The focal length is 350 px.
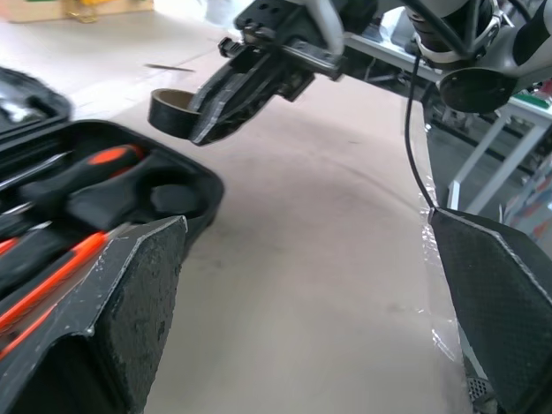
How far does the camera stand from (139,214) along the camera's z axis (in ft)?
0.74

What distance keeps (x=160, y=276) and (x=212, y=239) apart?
0.563 ft

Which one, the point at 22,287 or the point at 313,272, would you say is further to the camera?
the point at 313,272

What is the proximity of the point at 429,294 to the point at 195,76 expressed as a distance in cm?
39.7

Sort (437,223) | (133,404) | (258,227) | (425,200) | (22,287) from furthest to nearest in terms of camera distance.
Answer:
(425,200) > (258,227) > (22,287) > (437,223) > (133,404)

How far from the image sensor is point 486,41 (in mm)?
294

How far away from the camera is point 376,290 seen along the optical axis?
0.26 metres

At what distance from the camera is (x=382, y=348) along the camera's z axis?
8.60 inches

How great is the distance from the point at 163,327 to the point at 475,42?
12.90 inches

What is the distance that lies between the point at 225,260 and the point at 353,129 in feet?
1.03

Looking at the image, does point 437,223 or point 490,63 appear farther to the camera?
point 490,63

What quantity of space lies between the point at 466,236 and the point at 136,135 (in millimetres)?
253

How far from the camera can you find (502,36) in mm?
294

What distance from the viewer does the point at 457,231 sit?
87mm

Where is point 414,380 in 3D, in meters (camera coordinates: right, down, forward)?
(0.084, 0.104, 0.207)

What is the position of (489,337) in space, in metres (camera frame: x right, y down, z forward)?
(0.045, 0.027, 0.072)

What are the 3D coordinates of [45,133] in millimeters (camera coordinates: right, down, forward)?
(-165, -53, 248)

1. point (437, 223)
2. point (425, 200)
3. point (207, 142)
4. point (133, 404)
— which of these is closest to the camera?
point (133, 404)

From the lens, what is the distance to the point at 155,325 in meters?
0.08

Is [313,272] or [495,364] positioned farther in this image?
[313,272]

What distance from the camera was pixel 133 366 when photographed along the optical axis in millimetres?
66

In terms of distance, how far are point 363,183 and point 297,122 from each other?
5.08 inches

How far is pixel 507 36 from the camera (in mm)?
292
